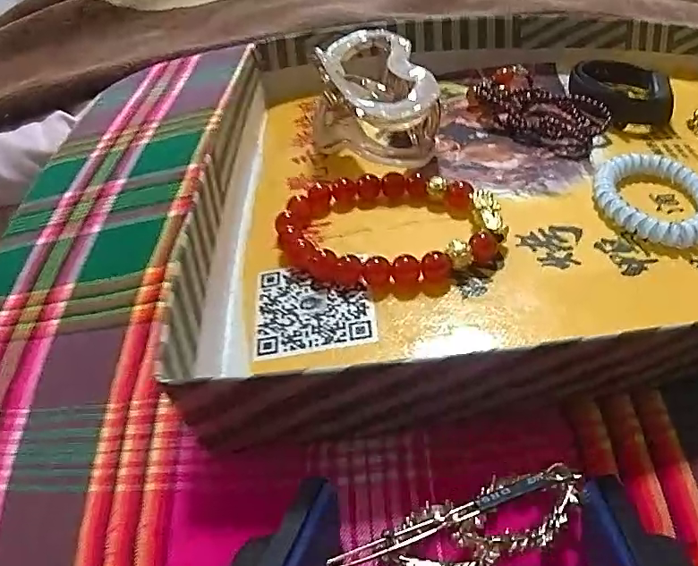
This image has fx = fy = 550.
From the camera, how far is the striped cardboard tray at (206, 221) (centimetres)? 18.1
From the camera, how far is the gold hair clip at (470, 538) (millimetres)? 112
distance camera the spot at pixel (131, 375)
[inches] 6.8
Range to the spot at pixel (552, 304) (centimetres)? 16.5
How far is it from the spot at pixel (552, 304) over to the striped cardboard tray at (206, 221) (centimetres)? 11.7
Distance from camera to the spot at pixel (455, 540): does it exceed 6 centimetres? Yes.
